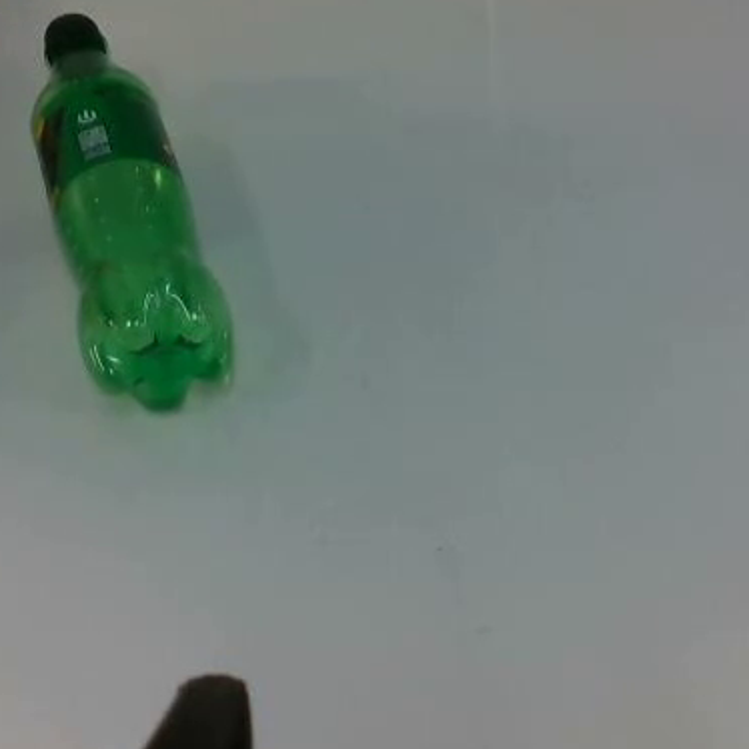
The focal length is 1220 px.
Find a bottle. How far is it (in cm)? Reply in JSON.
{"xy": [153, 305], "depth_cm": 47.6}
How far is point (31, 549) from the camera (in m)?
0.461
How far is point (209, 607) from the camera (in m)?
0.444
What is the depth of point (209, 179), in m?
0.598
